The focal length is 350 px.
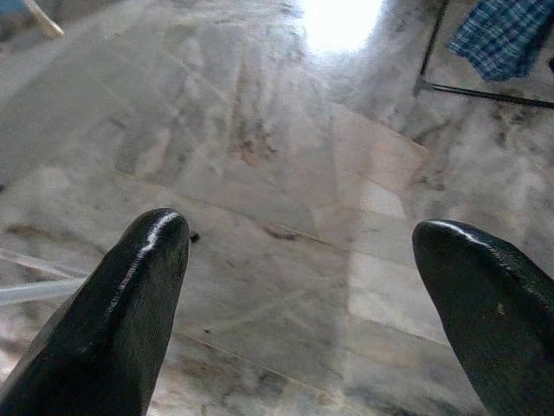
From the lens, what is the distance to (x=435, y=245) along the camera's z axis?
9.0 centimetres

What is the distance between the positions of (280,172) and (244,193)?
0.383 ft

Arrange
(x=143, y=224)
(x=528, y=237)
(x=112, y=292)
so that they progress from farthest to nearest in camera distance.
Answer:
(x=528, y=237) > (x=143, y=224) > (x=112, y=292)

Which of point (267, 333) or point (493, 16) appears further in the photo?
point (267, 333)

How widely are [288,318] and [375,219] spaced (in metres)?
0.334

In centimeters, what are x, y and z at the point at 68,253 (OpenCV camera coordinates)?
(-51.0, 11.0, 82.6)

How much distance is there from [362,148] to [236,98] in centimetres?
42.9

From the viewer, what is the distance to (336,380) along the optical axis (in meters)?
0.686

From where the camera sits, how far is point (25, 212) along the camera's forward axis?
0.880 meters

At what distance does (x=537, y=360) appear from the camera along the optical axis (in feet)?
0.197

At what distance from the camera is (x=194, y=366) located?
2.280 ft

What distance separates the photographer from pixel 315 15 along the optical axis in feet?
4.554

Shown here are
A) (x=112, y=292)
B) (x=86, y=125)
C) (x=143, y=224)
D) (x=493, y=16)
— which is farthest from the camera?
(x=86, y=125)

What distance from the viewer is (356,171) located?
96.6 cm

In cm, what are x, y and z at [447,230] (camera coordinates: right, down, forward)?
(4.1, 0.6, 8.7)

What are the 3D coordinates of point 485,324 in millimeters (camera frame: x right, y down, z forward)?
(42, 24, 72)

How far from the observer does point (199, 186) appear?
3.023 feet

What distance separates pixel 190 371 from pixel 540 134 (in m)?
1.171

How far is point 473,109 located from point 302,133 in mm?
562

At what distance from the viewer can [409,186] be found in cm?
94.1

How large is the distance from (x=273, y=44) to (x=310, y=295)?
0.943 metres

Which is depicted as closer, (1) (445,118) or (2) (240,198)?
(2) (240,198)

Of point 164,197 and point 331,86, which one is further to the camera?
point 331,86
